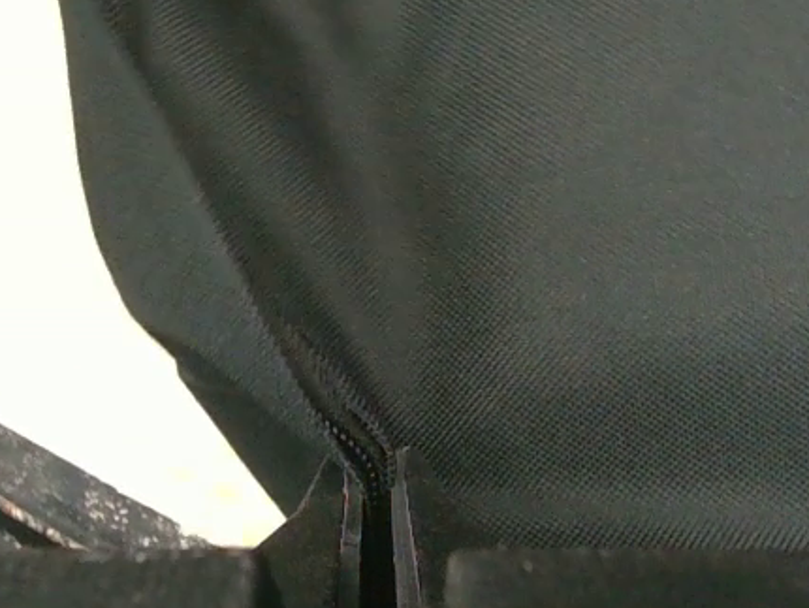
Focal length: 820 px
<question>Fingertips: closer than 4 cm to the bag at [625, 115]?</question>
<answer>no</answer>
